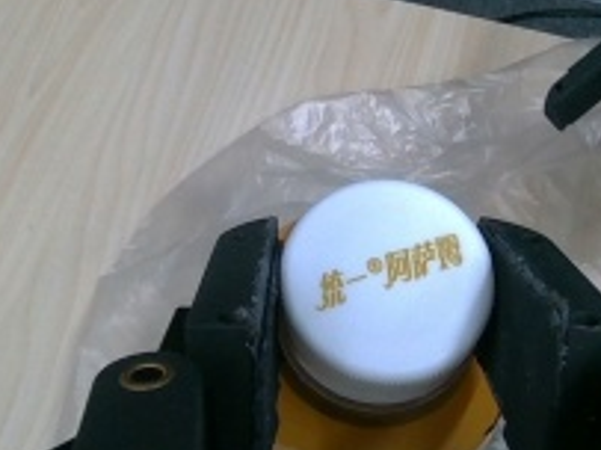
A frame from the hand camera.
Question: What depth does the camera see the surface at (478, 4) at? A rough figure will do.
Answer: About 1.21 m

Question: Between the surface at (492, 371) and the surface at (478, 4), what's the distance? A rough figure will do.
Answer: About 1.24 m

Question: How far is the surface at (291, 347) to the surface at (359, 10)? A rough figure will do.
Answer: About 0.35 m

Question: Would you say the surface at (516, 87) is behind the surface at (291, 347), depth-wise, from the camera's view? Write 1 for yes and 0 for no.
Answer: 1

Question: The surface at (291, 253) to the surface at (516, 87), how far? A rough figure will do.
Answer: About 0.27 m

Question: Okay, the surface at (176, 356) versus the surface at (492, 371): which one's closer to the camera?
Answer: The surface at (176, 356)

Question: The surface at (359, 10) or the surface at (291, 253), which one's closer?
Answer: The surface at (291, 253)

